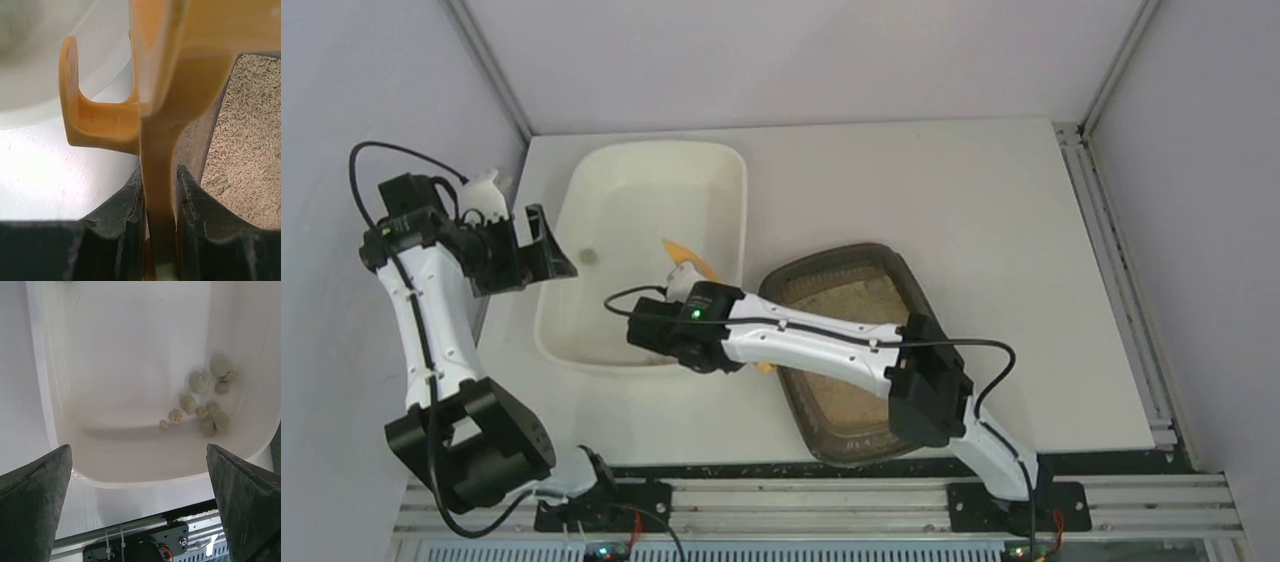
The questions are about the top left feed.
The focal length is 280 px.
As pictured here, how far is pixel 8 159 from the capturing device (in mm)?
232

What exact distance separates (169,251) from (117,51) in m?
0.097

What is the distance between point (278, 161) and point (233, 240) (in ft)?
1.124

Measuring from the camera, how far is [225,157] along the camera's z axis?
305 mm

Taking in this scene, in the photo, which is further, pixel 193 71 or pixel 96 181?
pixel 96 181

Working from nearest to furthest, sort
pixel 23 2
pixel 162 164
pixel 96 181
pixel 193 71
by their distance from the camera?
pixel 193 71
pixel 162 164
pixel 23 2
pixel 96 181

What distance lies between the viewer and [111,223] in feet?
0.257

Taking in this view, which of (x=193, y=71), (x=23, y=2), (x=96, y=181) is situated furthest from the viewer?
(x=96, y=181)

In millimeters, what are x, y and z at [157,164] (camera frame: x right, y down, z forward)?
(6, 8, 92)

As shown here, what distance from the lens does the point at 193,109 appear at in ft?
0.254

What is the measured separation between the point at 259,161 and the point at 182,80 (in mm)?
292

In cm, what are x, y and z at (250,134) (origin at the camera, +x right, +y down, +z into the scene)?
(12.5, -0.7, 30.6)

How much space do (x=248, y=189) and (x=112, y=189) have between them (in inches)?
6.83

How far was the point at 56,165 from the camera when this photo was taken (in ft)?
0.820

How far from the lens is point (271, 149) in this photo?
1.078ft

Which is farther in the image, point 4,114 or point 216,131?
point 216,131

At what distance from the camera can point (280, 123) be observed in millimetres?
322

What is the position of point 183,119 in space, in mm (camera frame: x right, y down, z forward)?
(13, -6, 81)

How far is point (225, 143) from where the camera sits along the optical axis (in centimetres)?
29.6

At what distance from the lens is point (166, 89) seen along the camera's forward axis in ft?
0.243

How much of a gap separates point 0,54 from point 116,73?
95 millimetres

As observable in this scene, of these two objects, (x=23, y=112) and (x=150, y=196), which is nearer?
(x=150, y=196)

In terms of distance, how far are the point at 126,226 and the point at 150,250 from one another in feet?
0.128
